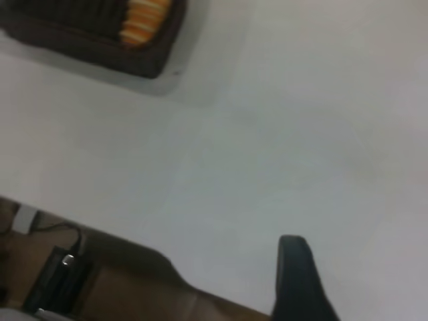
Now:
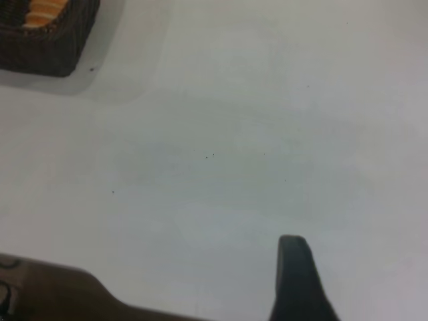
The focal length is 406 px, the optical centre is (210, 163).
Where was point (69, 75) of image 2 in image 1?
[156, 77]
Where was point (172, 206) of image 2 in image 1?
[237, 208]
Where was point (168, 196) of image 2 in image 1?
[235, 198]
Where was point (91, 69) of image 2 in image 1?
[176, 73]
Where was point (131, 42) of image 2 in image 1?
[213, 48]
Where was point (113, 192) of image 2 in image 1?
[188, 189]
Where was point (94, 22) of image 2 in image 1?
[181, 26]
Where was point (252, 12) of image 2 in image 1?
[331, 23]
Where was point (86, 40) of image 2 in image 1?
[173, 43]
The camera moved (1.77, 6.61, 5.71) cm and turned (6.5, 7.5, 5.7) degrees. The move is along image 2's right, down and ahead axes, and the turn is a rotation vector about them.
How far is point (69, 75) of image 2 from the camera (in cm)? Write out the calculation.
In image 1: (156, 77)
Lens distortion: small
Without the rotation = (156, 77) rotated by (-6.5, -7.5, -5.7) degrees = (96, 131)
Disparity in y = 131 − 75 = 56 px
Pixels from centre = 131 − 163 = -32 px
Depth = (focal length × move down − pixels from centre × move ahead) ÷ disparity = (406 × 6.61 − (-32) × 5.71) ÷ 56 = (2683.66 − (-182.72)) ÷ 56 = 2866.38 ÷ 56 = 51.2 cm
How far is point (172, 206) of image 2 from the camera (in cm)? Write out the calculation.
In image 1: (237, 208)
Lens distortion: small
Without the rotation = (237, 208) rotated by (-6.5, -7.5, -5.7) degrees = (191, 255)
Disparity in y = 255 − 206 = 49 px
Pixels from centre = 255 − 163 = 92 px
Depth = (focal length × move down − pixels from centre × move ahead) ÷ disparity = (406 × 6.61 − 92 × 5.71) ÷ 49 = (2683.66 − 525.32) ÷ 49 = 2158.34 ÷ 49 = 44.0 cm
